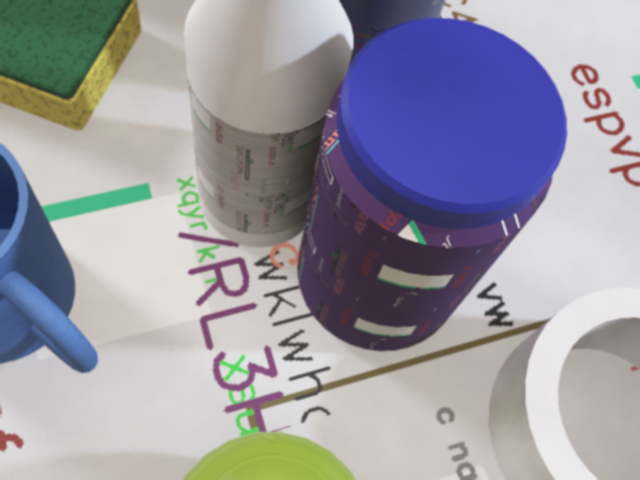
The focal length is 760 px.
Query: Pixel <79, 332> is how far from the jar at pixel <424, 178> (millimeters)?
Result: Estimated: 137 mm.
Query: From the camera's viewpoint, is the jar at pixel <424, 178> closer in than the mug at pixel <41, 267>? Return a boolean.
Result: true
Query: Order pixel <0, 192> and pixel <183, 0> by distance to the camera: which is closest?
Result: Pixel <0, 192> is the nearer one.
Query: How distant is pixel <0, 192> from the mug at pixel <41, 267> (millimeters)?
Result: Around 46 mm, point to point.
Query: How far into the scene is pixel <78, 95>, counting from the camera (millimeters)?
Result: Approximately 359 mm.
